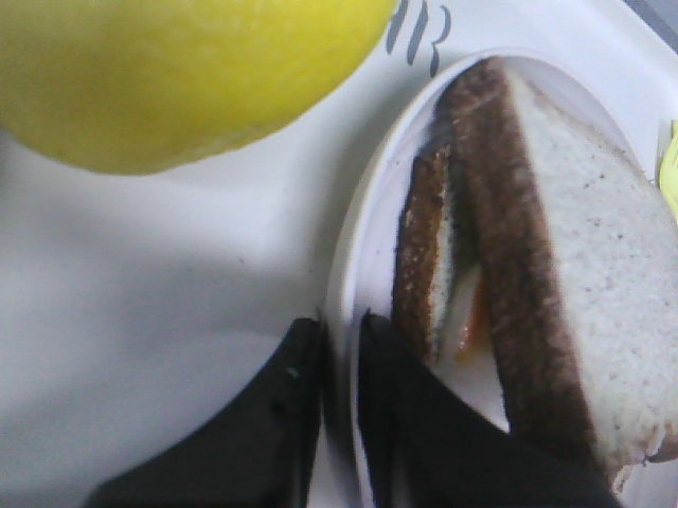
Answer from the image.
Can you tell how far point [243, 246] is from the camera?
Approximately 13.8 centimeters.

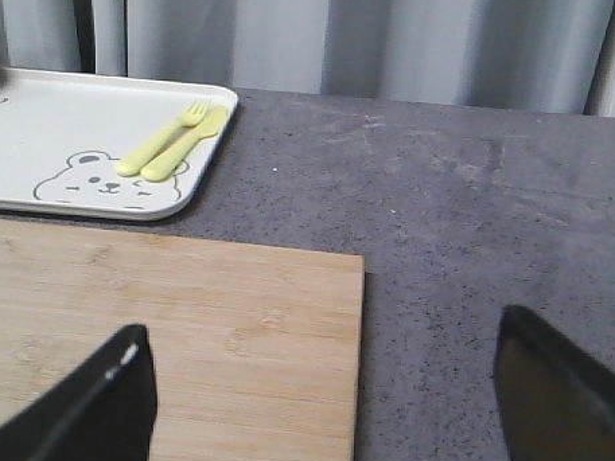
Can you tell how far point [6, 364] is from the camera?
Approximately 35.5 centimeters.

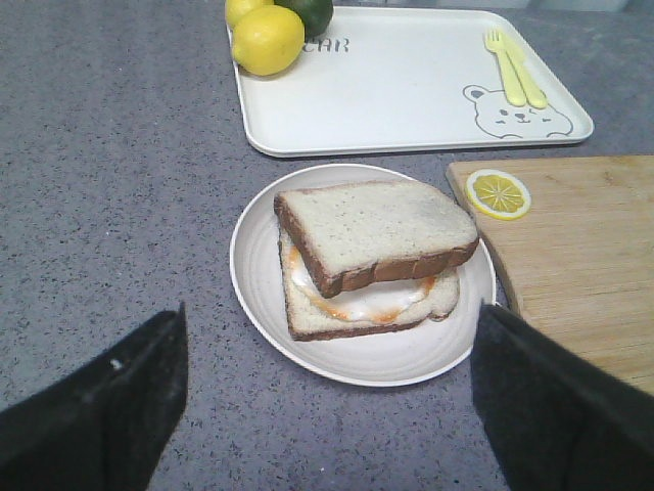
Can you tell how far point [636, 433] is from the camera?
Approximately 6.5 centimeters.

